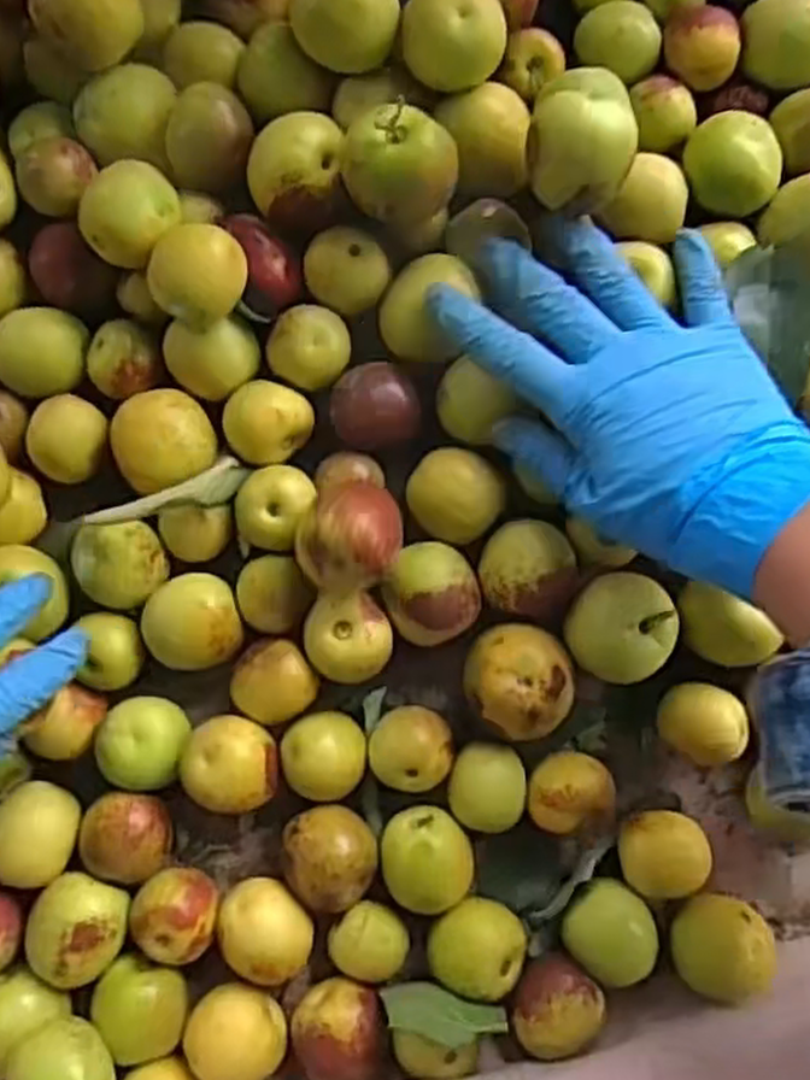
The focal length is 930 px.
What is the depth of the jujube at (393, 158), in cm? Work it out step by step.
Edges: (399, 103), (400, 227)
Physical span ≈ 4.7 cm
Span in the image = √((400 - 399)² + (227 - 103)²) = 124 px
Distance = focal length × physical span / span in the image = 930 × 4.7 / 124 = 35.2 cm
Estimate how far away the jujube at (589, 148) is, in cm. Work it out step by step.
Edges: (583, 67), (584, 209)
Physical span ≈ 5.4 cm
Span in the image = √((584 - 583)² + (209 - 67)²) = 142 px
Distance = focal length × physical span / span in the image = 930 × 5.4 / 142 = 35.4 cm
